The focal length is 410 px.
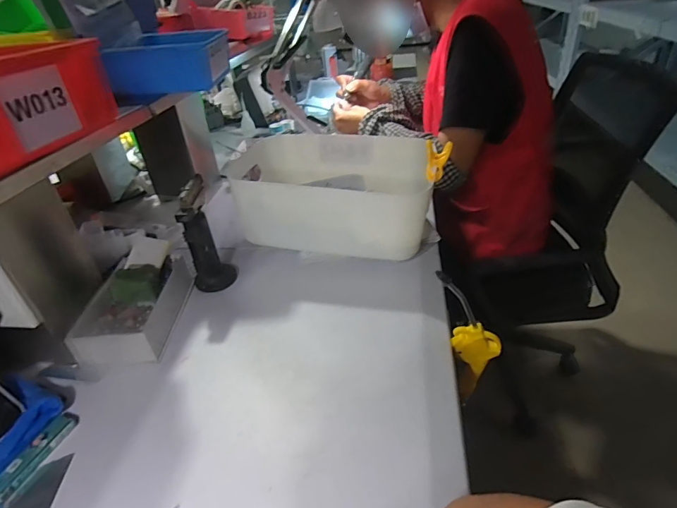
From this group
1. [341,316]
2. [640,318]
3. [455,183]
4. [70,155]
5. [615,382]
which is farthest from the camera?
[640,318]

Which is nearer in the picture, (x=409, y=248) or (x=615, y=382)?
(x=409, y=248)

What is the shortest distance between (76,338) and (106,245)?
14.6cm

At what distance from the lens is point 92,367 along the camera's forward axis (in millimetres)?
471

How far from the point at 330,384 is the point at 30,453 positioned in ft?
0.95

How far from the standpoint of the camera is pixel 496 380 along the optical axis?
116.2 cm

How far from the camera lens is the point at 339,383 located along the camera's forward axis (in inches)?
16.98

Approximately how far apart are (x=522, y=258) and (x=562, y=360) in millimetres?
652

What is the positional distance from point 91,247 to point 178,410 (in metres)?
0.27

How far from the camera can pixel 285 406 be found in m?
0.41

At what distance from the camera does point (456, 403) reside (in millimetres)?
406

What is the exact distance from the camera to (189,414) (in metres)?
0.41

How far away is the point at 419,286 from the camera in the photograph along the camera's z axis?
0.55 m

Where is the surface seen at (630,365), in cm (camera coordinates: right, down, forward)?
(94.6, 36.2, 131.7)

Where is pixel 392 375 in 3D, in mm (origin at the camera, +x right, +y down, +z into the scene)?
(57, 129, 432)

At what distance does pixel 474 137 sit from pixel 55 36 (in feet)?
2.39

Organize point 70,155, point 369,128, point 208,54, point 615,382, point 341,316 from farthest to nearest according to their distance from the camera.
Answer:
1. point 615,382
2. point 369,128
3. point 208,54
4. point 341,316
5. point 70,155

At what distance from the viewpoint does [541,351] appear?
4.504ft

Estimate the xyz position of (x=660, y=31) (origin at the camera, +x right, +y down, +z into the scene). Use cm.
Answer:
(132.5, -91.6, 167.4)

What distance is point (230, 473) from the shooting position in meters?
0.36

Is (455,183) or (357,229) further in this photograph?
(455,183)

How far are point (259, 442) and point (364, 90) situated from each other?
34.70 inches

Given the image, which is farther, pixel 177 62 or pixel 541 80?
pixel 541 80
